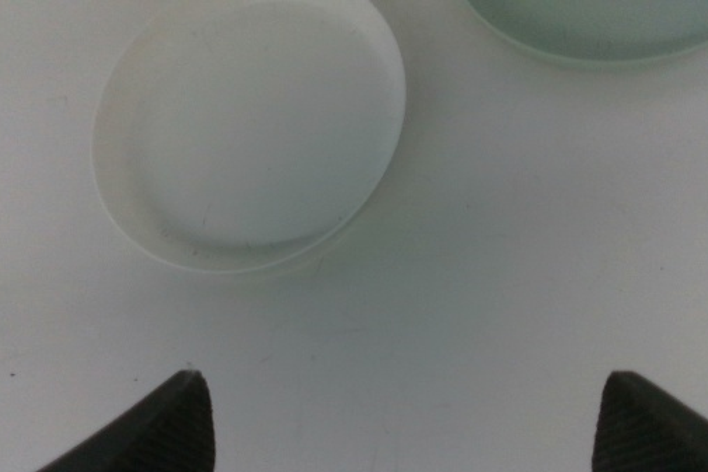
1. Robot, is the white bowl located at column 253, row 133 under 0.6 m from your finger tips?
yes
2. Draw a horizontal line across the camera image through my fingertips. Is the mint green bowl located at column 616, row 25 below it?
No.
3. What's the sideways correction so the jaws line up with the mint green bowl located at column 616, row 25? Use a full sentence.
Laterally, the mint green bowl located at column 616, row 25 lies away from the gripper tips by 12.5 cm to the right.
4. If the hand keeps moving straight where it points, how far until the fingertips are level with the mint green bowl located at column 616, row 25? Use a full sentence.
Along the gripper's pointing direction, the mint green bowl located at column 616, row 25 lies ahead of the fingertips by 26.4 cm.
